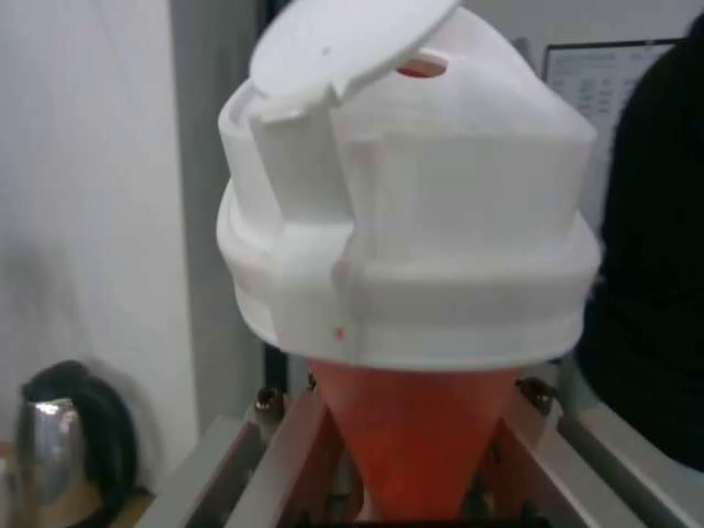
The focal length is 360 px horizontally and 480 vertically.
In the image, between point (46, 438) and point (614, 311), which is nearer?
point (46, 438)

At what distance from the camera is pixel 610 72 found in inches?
72.91

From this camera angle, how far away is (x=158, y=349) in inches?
25.46

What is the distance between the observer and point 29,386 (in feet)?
1.974

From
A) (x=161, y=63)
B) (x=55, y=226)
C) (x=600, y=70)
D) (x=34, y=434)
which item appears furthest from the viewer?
(x=600, y=70)

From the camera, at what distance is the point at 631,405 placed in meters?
0.671

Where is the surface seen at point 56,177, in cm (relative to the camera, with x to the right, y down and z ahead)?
(-53.3, -11.8, 63.3)

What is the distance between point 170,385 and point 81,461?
0.179 m

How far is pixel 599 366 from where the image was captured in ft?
2.378

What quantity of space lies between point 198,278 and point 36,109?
35.2 centimetres

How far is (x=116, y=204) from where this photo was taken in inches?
23.90

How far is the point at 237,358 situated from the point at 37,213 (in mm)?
424

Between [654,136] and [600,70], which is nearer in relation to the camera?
[654,136]

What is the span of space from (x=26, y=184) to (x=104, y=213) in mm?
186

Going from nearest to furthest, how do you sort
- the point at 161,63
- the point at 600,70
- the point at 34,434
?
the point at 161,63 < the point at 34,434 < the point at 600,70

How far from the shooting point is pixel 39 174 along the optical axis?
0.644 meters

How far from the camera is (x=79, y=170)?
61.5cm

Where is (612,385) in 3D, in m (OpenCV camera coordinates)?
(0.517, 0.180, 0.703)

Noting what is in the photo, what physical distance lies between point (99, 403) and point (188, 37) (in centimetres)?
49.6

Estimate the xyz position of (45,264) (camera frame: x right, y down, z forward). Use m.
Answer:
(-0.601, -0.001, 0.687)

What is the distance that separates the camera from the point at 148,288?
24.48 inches

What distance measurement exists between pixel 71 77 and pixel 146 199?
0.194 meters

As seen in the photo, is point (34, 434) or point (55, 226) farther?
point (55, 226)
